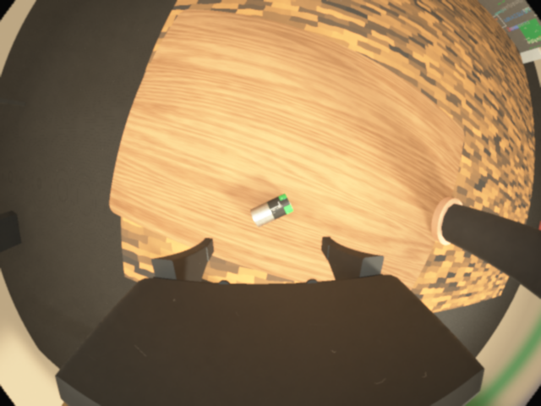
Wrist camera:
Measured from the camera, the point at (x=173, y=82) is 23.8 centimetres away.
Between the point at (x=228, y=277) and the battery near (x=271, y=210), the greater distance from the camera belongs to the point at (x=228, y=277).
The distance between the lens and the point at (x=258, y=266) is 28.9 centimetres.
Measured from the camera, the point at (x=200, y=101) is 24.6 centimetres away.
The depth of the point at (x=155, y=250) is 28.3 centimetres.
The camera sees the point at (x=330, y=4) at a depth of 21.6 centimetres.
